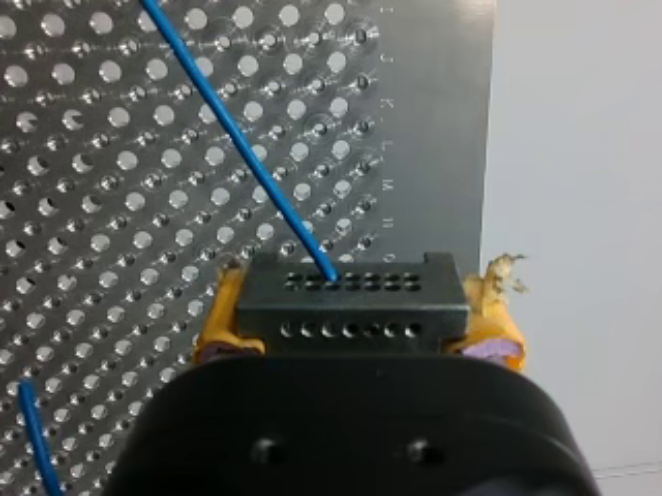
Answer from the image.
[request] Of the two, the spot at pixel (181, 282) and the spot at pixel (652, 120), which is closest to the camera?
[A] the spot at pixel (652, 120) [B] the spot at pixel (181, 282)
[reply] [B]
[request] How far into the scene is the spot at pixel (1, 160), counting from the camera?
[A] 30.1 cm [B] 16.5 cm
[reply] [A]
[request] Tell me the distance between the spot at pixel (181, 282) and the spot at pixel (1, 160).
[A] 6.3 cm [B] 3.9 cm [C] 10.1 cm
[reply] [C]
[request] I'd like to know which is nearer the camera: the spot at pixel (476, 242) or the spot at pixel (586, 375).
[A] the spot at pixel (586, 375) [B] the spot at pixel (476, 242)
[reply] [B]
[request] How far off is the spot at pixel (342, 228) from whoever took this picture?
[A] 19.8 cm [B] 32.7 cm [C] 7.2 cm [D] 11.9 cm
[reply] [B]
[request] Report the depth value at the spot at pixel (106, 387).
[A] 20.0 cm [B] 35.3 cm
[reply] [B]
